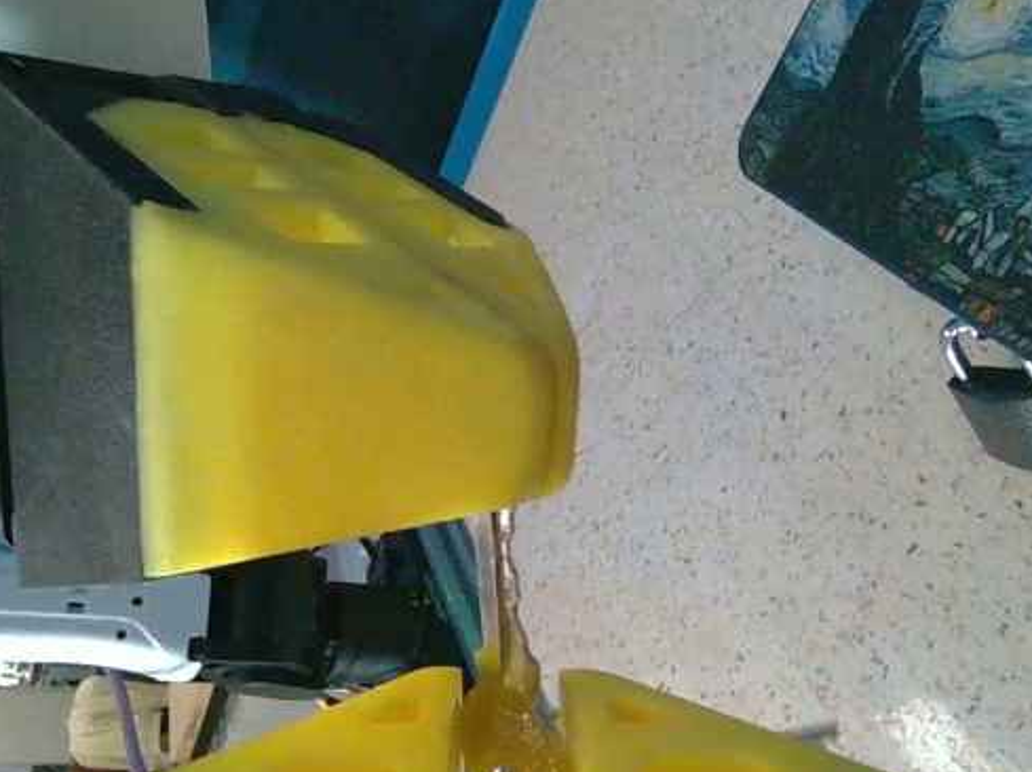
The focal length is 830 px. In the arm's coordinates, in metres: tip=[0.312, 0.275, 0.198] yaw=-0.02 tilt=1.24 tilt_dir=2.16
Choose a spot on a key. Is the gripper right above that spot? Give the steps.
Key: at (520, 743)
Going straight down, the gripper lands at: (513, 709)
Offset right in the picture ≈ 0.002 m
Offset up in the picture ≈ -0.004 m
Picture right, in the arm's axes = (cos(yaw), sin(yaw)) = (cos(-0.02), sin(-0.02)) = (1.000, -0.020)
Picture up, in the arm's axes = (-sin(yaw), cos(yaw)) = (0.020, 1.000)
Move = offset right × picture right + offset up × picture up = 0.002 × (1.000, -0.020) + (-0.004) × (0.020, 1.000) = (0.002, -0.004) m
New position = tip + move = (0.312, 0.275) + (0.002, -0.004) = (0.314, 0.271) m
Distance to move = √(0.002² + (-0.004)²) = 0.004 m
Lined up (within 0.02 m)? 0.004 < 0.02, so yes
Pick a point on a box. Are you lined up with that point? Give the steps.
Box: at (1007, 119)
Going straight down, the gripper lands at: (513, 709)
Offset right in the picture ≈ 0.025 m
Offset up in the picture ≈ 0.121 m
Picture right, in the arm's axes = (cos(yaw), sin(yaw)) = (cos(-0.02), sin(-0.02)) = (1.000, -0.020)
Picture up, in the arm's axes = (-sin(yaw), cos(yaw)) = (0.020, 1.000)
Move = offset right × picture right + offset up × picture up = 0.025 × (1.000, -0.020) + 0.121 × (0.020, 1.000) = (0.027, 0.120) m
New position = tip + move = (0.312, 0.275) + (0.027, 0.120) = (0.339, 0.395) m
Distance to move = √(0.027² + 0.120²) = 0.123 m
Lined up (within 0.02 m)? 0.123 ≥ 0.02, so no
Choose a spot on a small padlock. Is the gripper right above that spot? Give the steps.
Small padlock: at (1024, 422)
Going straight down, the gripper lands at: (513, 709)
Offset right in the picture ≈ -0.015 m (measured parallel to the ground, though from here the point appears right of the landing spot)
Offset up in the picture ≈ 0.076 m
Picture right, in the arm's axes = (cos(yaw), sin(yaw)) = (cos(-0.02), sin(-0.02)) = (1.000, -0.020)
Picture up, in the arm's axes = (-sin(yaw), cos(yaw)) = (0.020, 1.000)
Move = offset right × picture right + offset up × picture up = -0.015 × (1.000, -0.020) + 0.076 × (0.020, 1.000) = (-0.013, 0.076) m
New position = tip + move = (0.312, 0.275) + (-0.013, 0.076) = (0.299, 0.351) m
Distance to move = √((-0.013)² + 0.076²) = 0.077 m
Lined up (within 0.02 m)? 0.077 ≥ 0.02, so no
